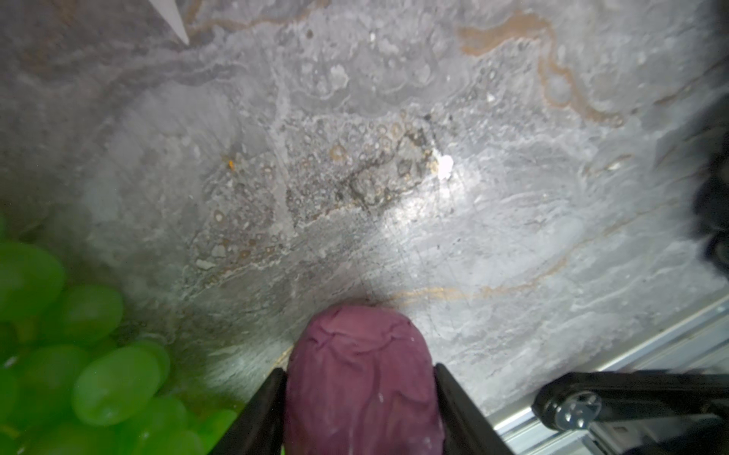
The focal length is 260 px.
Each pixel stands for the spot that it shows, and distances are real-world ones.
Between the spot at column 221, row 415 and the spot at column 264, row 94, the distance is 12 cm.
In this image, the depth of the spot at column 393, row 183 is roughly 9 cm.
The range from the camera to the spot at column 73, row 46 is 7 cm.
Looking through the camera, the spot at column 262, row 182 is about 9 cm away.
